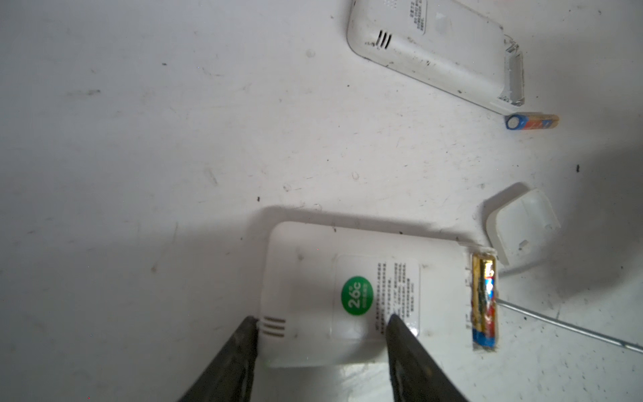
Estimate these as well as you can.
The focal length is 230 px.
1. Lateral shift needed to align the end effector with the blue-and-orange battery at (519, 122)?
Maybe 5 in right.
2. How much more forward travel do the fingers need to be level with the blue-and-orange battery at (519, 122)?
It's 4 in.
